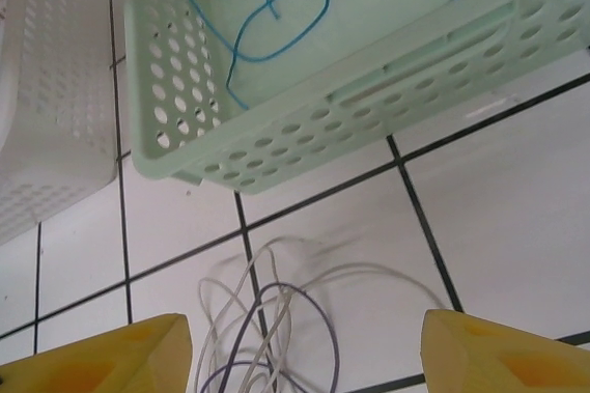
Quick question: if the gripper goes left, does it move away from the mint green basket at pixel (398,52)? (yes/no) yes
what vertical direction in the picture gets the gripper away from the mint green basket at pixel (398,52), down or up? down
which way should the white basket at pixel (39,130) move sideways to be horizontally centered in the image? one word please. right
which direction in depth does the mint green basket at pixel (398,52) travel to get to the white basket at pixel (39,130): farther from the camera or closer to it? farther
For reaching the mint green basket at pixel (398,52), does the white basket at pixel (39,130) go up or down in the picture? up
